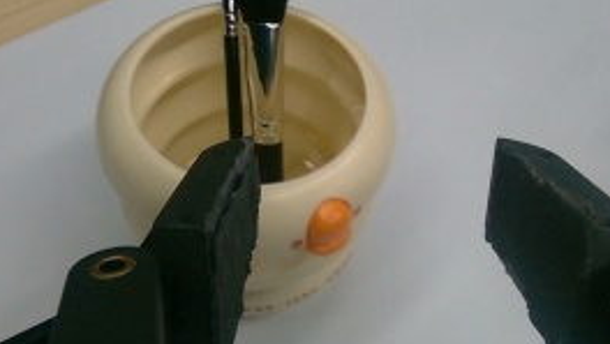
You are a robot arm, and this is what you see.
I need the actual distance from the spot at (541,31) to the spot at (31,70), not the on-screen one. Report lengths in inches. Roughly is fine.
around 13 in

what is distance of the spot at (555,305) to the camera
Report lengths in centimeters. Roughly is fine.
around 8 cm

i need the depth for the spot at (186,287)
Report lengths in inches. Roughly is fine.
around 3 in

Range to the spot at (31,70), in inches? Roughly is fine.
around 11 in

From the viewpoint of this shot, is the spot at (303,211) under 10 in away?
yes

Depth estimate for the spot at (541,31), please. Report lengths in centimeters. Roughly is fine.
around 35 cm

